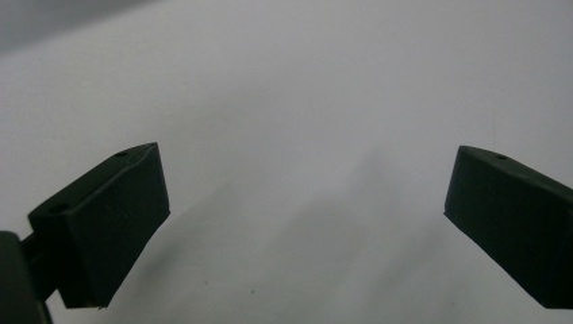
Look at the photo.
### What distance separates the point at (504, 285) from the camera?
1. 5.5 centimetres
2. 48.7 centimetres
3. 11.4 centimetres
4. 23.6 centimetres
3

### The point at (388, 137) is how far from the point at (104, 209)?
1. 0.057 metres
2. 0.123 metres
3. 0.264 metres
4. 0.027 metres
2

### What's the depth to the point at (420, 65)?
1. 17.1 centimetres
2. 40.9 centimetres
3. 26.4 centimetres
1

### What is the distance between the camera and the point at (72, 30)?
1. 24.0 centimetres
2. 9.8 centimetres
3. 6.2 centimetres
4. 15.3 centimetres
4

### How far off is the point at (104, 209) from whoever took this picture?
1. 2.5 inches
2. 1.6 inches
1

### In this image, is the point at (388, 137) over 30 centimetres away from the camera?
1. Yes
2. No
2

